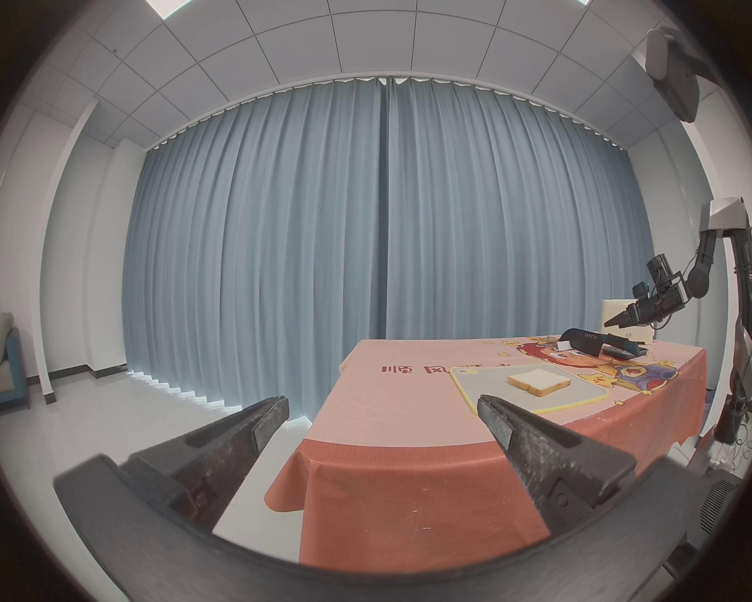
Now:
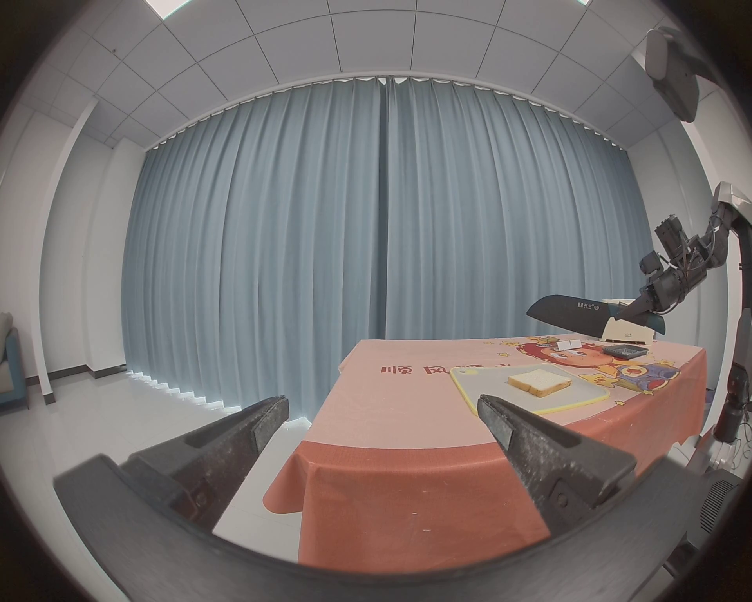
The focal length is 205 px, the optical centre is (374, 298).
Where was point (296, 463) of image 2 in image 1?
[297, 461]
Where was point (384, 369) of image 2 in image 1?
[385, 369]
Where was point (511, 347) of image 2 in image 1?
[511, 347]
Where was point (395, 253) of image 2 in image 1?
[395, 253]
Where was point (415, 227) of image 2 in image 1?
[416, 227]
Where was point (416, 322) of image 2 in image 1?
[416, 322]
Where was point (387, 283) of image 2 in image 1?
[388, 283]
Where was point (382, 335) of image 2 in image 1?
[382, 335]
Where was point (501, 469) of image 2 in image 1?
[500, 467]
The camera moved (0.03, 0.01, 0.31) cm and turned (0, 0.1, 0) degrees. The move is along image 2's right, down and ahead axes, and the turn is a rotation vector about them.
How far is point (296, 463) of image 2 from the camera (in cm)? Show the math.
Same point in image 1: (297, 461)
Lens distortion: too large to triangulate
Depth by eye ≈ 16.5 cm
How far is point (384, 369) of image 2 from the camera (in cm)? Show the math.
Same point in image 1: (385, 369)
Lens distortion: small
With the camera's turn undone = (385, 369) rotated by (0, -0.1, 0) degrees = (385, 369)
Parallax in x = 385 - 384 = 1 px, too small to triangulate
Depth by eye ≈ 42.4 cm
